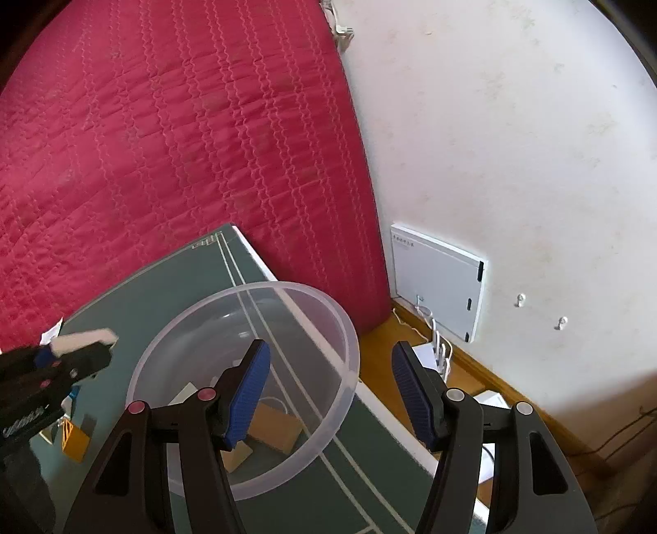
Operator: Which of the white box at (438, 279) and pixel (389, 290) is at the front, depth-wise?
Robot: white box at (438, 279)
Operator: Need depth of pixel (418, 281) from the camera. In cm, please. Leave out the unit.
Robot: 89.3
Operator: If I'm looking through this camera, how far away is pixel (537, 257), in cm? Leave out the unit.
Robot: 43.9
